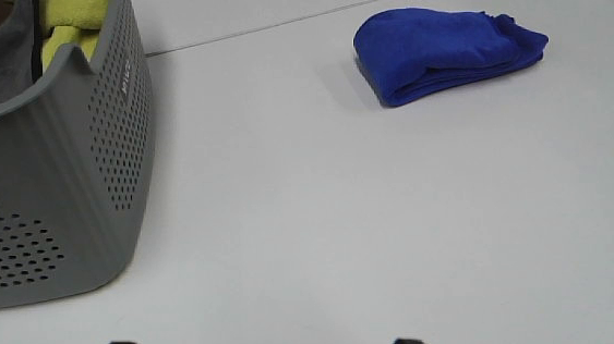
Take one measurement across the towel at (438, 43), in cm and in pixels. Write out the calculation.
Physical size ~ 17.0 cm
Edge pixels: (363, 67), (514, 21)
Size in the image = sqrt((514 - 363)**2 + (67 - 21)**2) = 158 px
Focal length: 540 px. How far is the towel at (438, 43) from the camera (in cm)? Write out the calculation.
Distance = focal length * physical size / size in the image = 540 * 17.0 / 158 = 58.1 cm
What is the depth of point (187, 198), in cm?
52.0
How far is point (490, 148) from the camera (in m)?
0.521
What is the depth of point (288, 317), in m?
0.422
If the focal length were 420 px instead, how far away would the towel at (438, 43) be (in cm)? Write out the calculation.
Distance = focal length * physical size / size in the image = 420 * 17.0 / 158 = 45.2 cm
